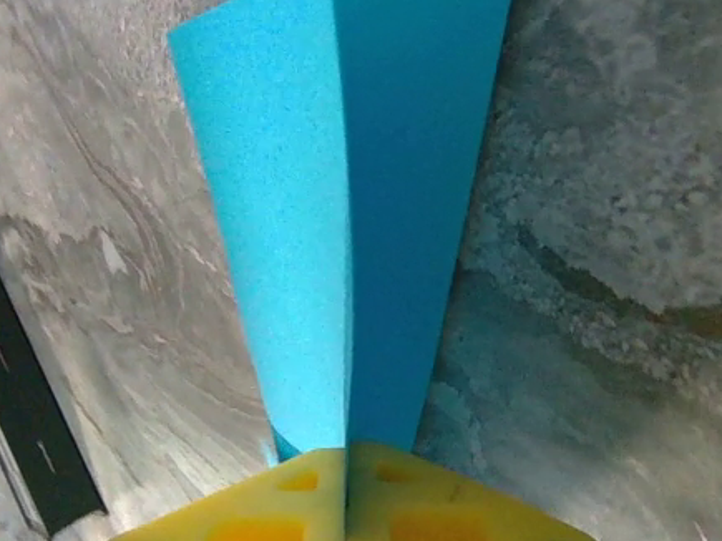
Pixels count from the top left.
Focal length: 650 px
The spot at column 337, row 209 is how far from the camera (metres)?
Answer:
0.109 m
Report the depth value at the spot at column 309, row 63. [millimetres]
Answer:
101 mm
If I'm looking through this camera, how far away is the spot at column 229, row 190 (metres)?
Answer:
0.143 m
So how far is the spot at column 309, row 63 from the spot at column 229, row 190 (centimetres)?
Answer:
4.9 cm
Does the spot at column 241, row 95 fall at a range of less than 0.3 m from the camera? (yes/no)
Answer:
Yes
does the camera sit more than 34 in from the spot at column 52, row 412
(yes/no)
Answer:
No
